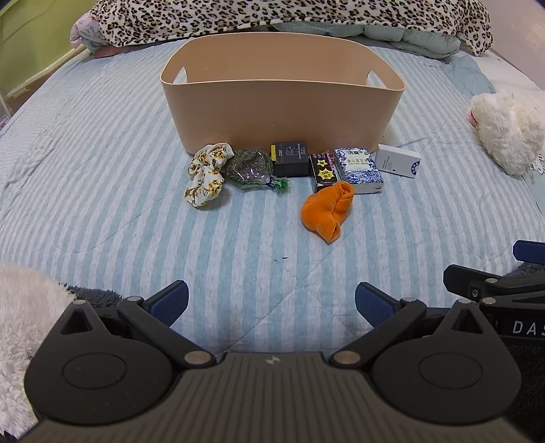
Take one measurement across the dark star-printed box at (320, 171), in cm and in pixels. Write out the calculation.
Real size: about 2.5 cm
Edge pixels: (312, 173), (334, 169)
Size in the image = sqrt((334 - 312)^2 + (173 - 169)^2) = 22 px
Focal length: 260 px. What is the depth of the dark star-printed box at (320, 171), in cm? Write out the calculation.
Distance from the camera = focal length * real size / size in the image = 260 * 2.5 / 22 = 29.5 cm
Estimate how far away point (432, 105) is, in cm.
41.5
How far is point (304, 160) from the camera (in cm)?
27.4
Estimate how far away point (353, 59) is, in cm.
34.7
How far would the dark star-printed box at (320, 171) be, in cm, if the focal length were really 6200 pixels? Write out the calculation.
Distance from the camera = focal length * real size / size in the image = 6200 * 2.5 / 22 = 704.5 cm
